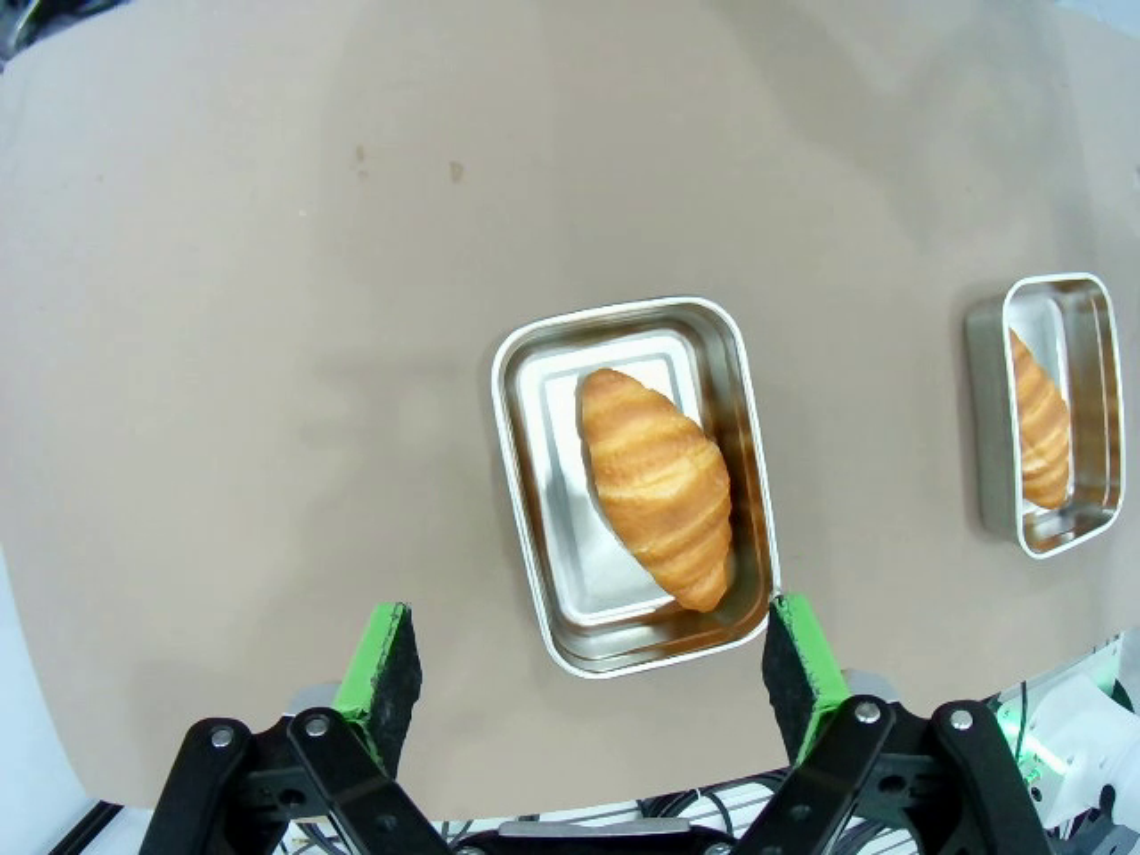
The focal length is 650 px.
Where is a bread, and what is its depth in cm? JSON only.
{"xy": [659, 472], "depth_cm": 32.0}
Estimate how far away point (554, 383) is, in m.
0.360
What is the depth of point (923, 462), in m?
0.386
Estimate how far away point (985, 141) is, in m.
0.375
